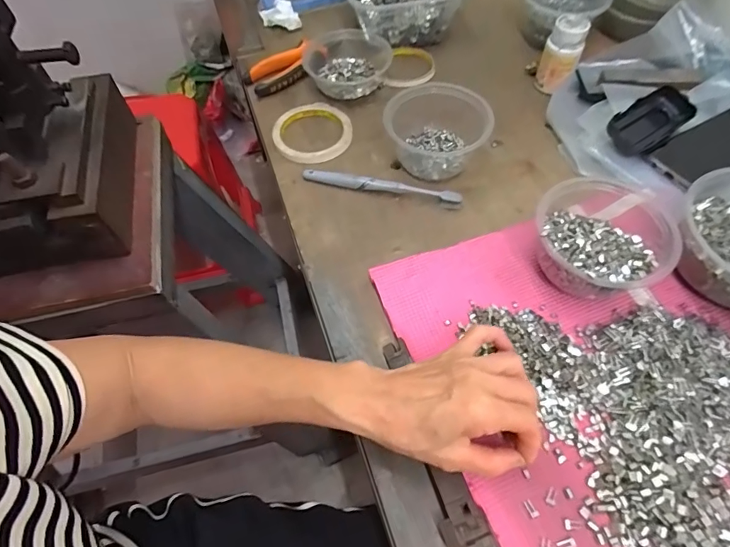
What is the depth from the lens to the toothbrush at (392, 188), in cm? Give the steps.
Edges: (302, 173), (462, 199)
Physical size across the line of sight ≈ 18.3 cm
Size in the image = √((462 - 302)² + (199 - 173)²) = 162 px
Focal length ≈ 440 px
Distance = focal length × physical size / size in the image = 440 × 18.3 / 162 = 49.7 cm
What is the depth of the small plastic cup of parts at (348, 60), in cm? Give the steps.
Edges: (302, 60), (392, 60)
Physical size across the line of sight ≈ 12.3 cm
Size in the image = 392 - 302 = 90 px
Distance = focal length × physical size / size in the image = 440 × 12.3 / 90 = 60.1 cm
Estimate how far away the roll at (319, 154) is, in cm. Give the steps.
Edges: (271, 133), (352, 133)
Physical size across the line of sight ≈ 10.1 cm
Size in the image = 352 - 271 = 81 px
Distance = focal length × physical size / size in the image = 440 × 10.1 / 81 = 54.9 cm
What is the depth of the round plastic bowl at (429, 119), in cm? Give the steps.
Edges: (382, 123), (494, 123)
Physical size across the line of sight ≈ 12.8 cm
Size in the image = 494 - 382 = 112 px
Distance = focal length × physical size / size in the image = 440 × 12.8 / 112 = 50.3 cm
